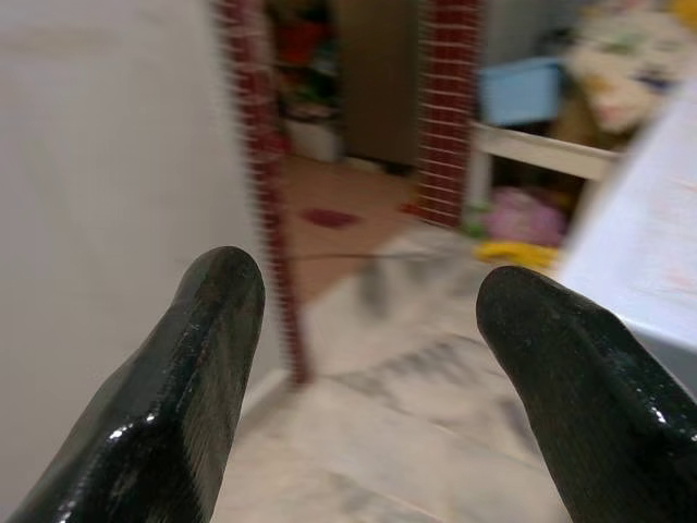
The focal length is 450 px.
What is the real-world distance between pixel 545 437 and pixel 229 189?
0.82 metres

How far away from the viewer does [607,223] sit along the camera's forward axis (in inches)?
10.81

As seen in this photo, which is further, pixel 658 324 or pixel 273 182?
pixel 273 182

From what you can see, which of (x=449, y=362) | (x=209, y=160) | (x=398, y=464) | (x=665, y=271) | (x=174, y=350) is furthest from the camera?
(x=449, y=362)

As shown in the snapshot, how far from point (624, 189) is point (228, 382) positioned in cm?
32.2

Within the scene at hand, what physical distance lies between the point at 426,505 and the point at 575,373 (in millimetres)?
906

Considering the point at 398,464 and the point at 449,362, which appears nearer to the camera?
the point at 398,464

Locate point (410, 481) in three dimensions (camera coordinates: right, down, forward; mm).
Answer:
(119, 434, 892)

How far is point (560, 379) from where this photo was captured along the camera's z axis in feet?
0.24

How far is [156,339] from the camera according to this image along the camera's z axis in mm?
66

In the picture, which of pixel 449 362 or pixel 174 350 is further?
pixel 449 362

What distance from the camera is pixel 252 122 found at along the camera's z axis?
0.81m

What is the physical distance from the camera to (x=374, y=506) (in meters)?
0.86

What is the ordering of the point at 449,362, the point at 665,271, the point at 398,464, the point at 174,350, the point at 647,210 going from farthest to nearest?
1. the point at 449,362
2. the point at 398,464
3. the point at 647,210
4. the point at 665,271
5. the point at 174,350

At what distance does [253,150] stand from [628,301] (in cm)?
72.5

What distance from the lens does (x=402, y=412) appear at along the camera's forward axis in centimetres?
102.6

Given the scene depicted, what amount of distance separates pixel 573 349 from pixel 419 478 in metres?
0.93

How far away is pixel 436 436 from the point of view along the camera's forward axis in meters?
0.97

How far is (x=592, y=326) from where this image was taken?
2.79 inches

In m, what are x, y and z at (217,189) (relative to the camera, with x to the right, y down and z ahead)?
(-0.244, -0.138, 0.817)

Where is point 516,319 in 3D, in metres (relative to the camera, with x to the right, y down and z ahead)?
(0.034, 0.011, 0.091)

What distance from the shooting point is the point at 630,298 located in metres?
0.22
